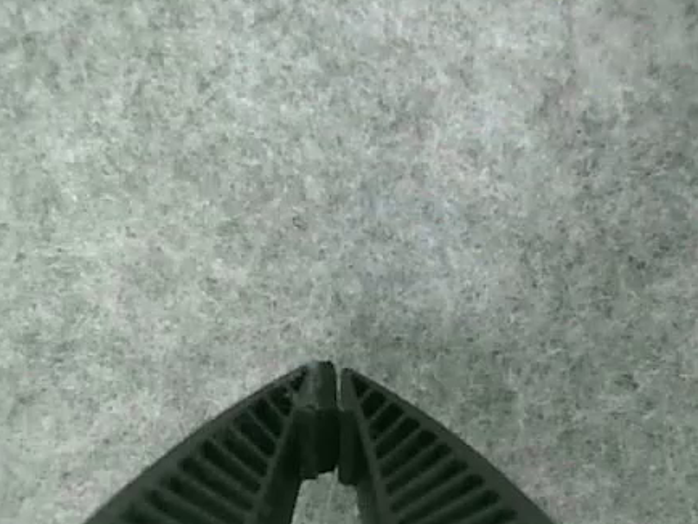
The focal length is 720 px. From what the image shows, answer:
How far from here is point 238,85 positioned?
142mm

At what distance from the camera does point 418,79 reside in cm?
14.2

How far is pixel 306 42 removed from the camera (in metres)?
0.143

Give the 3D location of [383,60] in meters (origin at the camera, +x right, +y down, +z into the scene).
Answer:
(0.007, -0.040, 0.142)

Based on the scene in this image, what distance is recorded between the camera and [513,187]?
0.459 feet

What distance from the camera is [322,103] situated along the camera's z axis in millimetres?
142

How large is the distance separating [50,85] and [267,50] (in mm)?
42

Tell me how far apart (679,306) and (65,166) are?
0.121m

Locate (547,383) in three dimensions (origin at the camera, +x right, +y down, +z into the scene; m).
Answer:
(0.038, 0.023, 0.136)

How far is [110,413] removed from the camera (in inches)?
5.39

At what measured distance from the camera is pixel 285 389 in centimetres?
12.0

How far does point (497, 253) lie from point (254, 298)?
47mm

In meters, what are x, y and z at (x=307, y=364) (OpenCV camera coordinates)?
(-0.008, 0.019, 0.136)

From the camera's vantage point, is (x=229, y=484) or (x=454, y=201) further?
(x=454, y=201)

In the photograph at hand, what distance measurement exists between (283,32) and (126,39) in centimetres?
3.0

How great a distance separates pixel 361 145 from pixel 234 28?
3.4cm

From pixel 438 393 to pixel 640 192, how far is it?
0.183ft

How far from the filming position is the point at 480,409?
0.446 feet

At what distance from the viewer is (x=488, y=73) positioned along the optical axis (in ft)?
0.466

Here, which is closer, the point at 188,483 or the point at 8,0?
the point at 188,483
